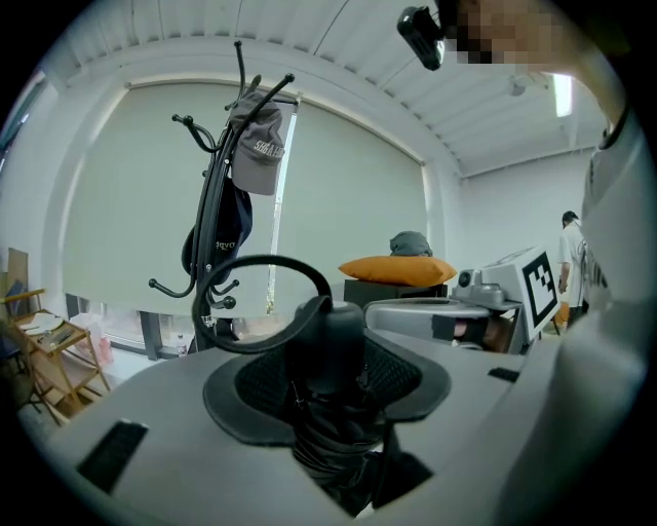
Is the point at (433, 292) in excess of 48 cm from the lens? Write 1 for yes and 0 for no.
1

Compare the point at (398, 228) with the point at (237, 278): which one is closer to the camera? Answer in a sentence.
The point at (237, 278) is closer to the camera.

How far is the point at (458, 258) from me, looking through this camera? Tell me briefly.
Roughly 171.0 cm from the viewpoint.

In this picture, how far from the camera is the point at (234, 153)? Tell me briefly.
Maybe 29.1 cm.

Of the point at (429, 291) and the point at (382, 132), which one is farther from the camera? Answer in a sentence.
The farther one is the point at (382, 132).

